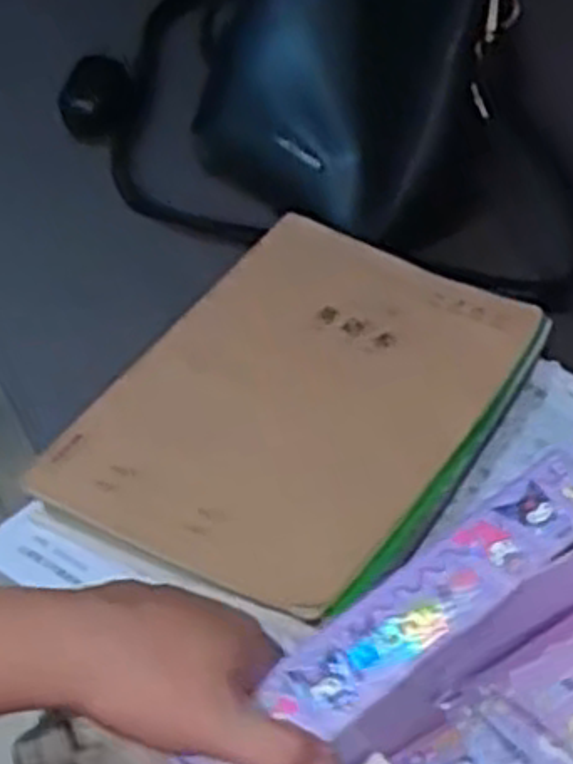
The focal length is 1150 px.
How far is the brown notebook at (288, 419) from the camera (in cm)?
62.0
